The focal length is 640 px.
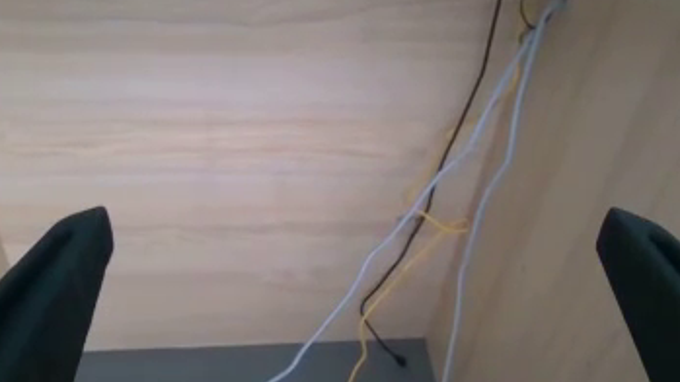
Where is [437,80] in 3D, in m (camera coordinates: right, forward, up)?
(0.127, 0.876, 0.140)

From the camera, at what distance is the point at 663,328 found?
0.359 ft

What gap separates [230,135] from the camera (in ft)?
2.919

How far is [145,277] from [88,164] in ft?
0.780

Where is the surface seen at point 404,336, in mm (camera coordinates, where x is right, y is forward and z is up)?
(120, 1205, -276)

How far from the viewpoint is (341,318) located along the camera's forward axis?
45.72 inches

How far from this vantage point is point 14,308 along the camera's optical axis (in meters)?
0.097

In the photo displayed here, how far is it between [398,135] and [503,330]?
1.010 feet

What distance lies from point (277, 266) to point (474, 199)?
33.2 cm

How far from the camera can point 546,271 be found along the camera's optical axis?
787 mm

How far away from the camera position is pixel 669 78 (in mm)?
595

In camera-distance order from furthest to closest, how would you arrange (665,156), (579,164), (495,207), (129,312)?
(129,312) > (495,207) > (579,164) > (665,156)

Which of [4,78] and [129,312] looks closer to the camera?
[4,78]

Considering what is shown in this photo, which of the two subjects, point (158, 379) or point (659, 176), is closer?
point (659, 176)

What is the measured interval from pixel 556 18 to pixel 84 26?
1.785 feet

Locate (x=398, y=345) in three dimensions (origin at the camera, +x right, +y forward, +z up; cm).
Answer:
(10.9, 120.1, -29.3)

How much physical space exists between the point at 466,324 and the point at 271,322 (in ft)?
1.148

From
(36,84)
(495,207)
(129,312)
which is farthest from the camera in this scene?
(129,312)

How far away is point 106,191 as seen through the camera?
921 mm

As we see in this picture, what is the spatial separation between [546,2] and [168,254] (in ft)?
2.111

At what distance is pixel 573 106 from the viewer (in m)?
0.740

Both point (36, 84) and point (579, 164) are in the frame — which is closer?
point (579, 164)

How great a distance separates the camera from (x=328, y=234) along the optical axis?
1030mm
